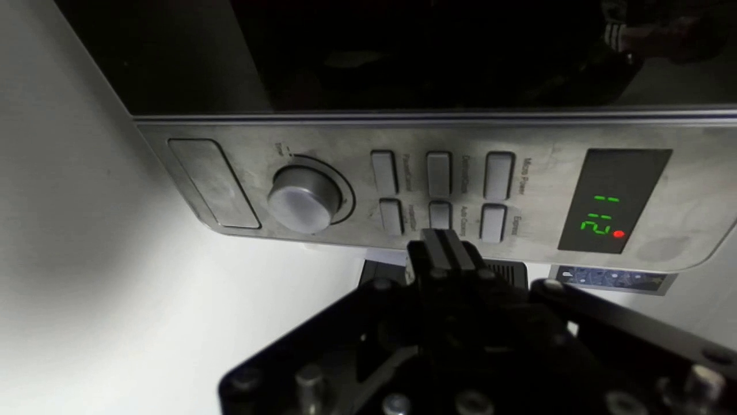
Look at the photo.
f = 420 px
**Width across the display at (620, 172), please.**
0.025 m.

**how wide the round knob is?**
0.028 m.

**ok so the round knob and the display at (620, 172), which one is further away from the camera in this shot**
The round knob.

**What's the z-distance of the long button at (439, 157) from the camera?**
0.151 m.

